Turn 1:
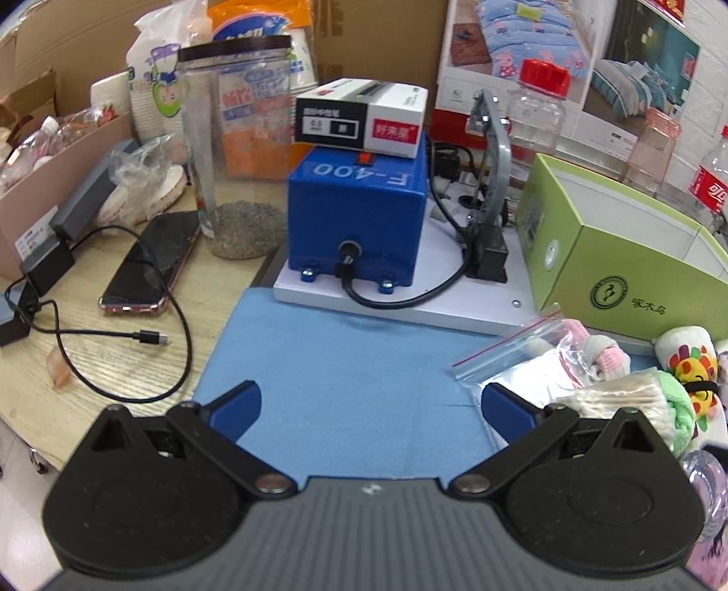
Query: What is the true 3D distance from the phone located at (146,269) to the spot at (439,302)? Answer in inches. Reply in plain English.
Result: The distance from the phone located at (146,269) to the spot at (439,302) is 10.6 inches.
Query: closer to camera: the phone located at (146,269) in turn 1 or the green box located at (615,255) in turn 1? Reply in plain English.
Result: For the phone located at (146,269) in turn 1 versus the green box located at (615,255) in turn 1, closer to the camera is the green box.
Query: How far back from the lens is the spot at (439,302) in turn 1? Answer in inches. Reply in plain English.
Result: Along the camera's viewing axis, the spot at (439,302) in turn 1 is 10.1 inches out.
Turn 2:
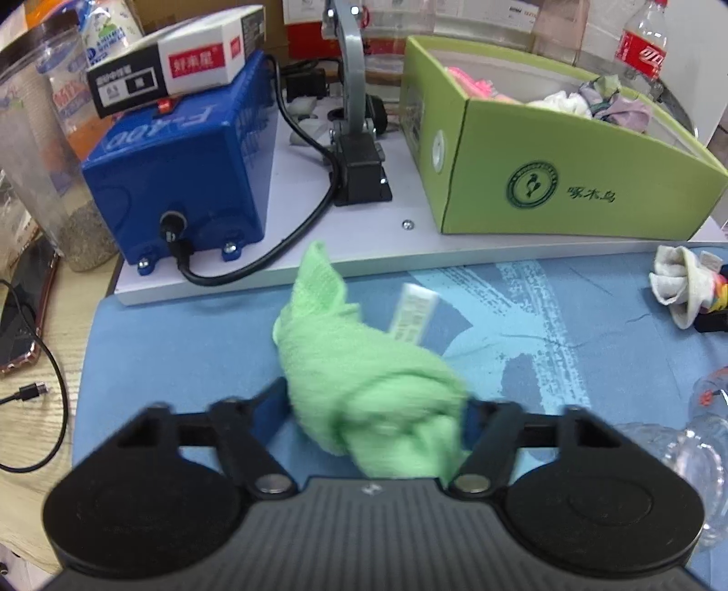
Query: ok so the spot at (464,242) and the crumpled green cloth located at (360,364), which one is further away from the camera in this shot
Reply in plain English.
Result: Looking at the spot at (464,242) and the crumpled green cloth located at (360,364), the one further back is the spot at (464,242).
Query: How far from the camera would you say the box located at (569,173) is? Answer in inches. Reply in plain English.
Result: The box located at (569,173) has a depth from the camera of 6.5 inches.
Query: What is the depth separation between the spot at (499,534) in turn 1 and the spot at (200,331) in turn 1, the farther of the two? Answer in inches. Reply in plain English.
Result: Depth-wise, the spot at (200,331) in turn 1 exceeds the spot at (499,534) in turn 1 by 7.8 inches.
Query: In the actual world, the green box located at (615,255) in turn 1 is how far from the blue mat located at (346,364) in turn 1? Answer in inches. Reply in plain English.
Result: The straight-line distance between the green box located at (615,255) in turn 1 and the blue mat located at (346,364) in turn 1 is 8.3 inches.
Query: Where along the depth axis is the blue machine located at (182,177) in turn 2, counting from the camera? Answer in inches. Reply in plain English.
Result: From the look of it, the blue machine located at (182,177) in turn 2 is 5.7 inches from the camera.
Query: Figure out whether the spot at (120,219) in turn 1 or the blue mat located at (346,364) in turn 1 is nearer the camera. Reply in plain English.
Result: Of the blue mat located at (346,364) in turn 1 and the spot at (120,219) in turn 1, the camera is closer to the blue mat located at (346,364) in turn 1.
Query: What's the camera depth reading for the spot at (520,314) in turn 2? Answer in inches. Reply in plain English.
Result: The depth at the spot at (520,314) in turn 2 is 7.5 inches.
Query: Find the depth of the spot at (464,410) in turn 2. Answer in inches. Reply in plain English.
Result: The distance between the lens and the spot at (464,410) in turn 2 is 4.8 inches.
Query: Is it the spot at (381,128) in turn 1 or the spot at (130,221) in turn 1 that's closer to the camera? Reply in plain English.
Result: In the depth comparison of the spot at (381,128) in turn 1 and the spot at (130,221) in turn 1, the closer one is the spot at (381,128) in turn 1.
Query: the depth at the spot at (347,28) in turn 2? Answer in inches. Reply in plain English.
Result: The camera sees the spot at (347,28) in turn 2 at a depth of 6.8 inches.
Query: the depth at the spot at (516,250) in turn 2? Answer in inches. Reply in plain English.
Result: The camera sees the spot at (516,250) in turn 2 at a depth of 8.1 inches.
